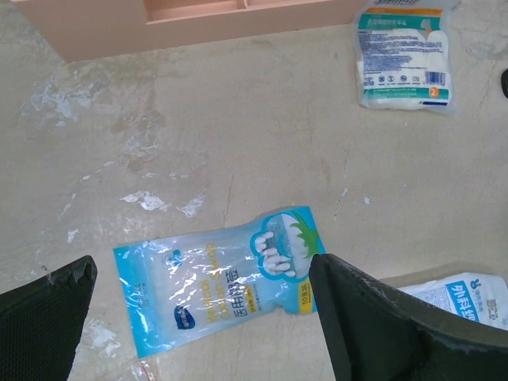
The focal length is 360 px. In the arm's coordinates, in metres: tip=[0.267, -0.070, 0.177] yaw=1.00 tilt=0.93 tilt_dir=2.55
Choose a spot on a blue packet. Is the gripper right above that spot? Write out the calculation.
Blue packet: at (204, 280)
Going straight down, the gripper lands at: (211, 251)
Offset right in the image ≈ -0.006 m
Offset up in the image ≈ -0.024 m
Image right, in the arm's axes = (cos(yaw), sin(yaw)) = (cos(1.00), sin(1.00)) = (0.540, 0.841)
Image up, in the arm's axes = (-sin(yaw), cos(yaw)) = (-0.841, 0.540)
Move = offset right × image right + offset up × image up = -0.006 × (0.540, 0.841) + (-0.024) × (-0.841, 0.540) = (0.017, -0.018) m
New position = tip + move = (0.267, -0.070) + (0.017, -0.018) = (0.284, -0.088) m
Distance to move = √(0.017² + (-0.018)²) = 0.025 m
Lined up (within 0.02 m)? 0.025 ≥ 0.02, so no
